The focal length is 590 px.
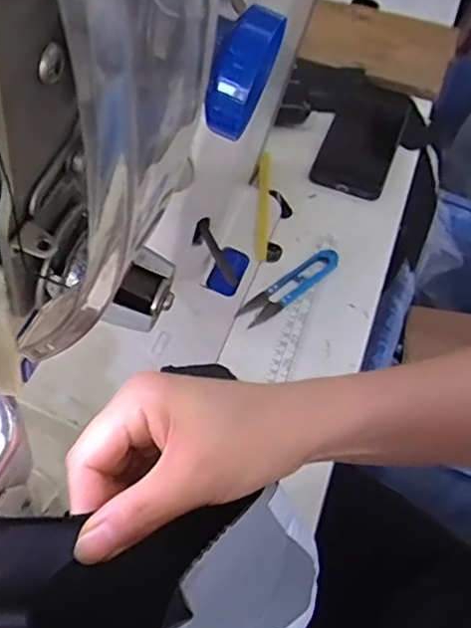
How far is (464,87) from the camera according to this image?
110.0 cm

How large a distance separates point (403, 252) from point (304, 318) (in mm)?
156

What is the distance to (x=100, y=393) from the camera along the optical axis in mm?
449

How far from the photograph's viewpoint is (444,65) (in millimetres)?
750

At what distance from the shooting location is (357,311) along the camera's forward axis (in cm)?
53.3

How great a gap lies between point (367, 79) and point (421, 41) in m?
0.083

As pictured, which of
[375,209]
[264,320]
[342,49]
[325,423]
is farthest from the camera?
[342,49]

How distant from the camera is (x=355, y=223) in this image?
59.4 cm

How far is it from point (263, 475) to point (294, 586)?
0.245 ft

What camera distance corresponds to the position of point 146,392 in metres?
0.258

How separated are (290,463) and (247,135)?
16.08 inches

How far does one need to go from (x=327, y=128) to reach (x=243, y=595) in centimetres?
53.3

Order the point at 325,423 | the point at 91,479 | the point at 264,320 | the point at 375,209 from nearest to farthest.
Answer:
the point at 91,479
the point at 325,423
the point at 264,320
the point at 375,209

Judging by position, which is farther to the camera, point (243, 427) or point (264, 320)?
point (264, 320)

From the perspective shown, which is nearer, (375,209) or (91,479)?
(91,479)

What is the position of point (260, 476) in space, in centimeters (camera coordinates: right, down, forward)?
(1.1, 7.3, 26.2)

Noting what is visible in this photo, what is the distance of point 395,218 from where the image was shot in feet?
2.006

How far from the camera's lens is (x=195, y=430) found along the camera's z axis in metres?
0.252

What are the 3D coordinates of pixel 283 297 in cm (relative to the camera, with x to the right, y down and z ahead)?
(4.3, -1.5, 53.1)

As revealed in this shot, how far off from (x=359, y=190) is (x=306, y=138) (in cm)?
9.9

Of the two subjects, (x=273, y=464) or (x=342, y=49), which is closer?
(x=273, y=464)

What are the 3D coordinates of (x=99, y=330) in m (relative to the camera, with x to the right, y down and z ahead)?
(-0.109, 0.014, 0.467)

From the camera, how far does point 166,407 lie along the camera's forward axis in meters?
0.256
